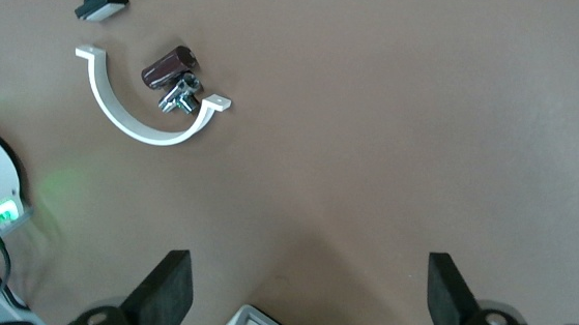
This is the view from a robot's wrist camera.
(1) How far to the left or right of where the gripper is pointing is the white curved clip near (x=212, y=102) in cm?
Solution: left: 13.2 cm
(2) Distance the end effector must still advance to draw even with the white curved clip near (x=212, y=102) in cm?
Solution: 30.9 cm
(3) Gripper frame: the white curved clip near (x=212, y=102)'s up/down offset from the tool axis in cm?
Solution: up: 5.8 cm
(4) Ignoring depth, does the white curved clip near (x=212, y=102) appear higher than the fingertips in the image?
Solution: yes
